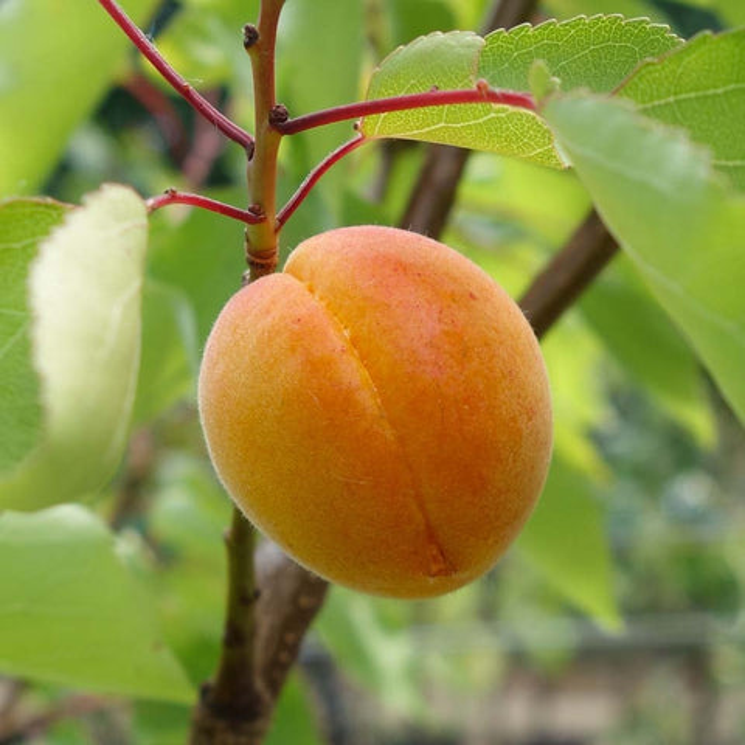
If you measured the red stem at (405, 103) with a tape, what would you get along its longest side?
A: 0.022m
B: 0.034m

B

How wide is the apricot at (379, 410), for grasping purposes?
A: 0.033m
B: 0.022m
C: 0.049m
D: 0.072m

C

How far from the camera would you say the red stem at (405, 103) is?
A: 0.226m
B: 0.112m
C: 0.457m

A

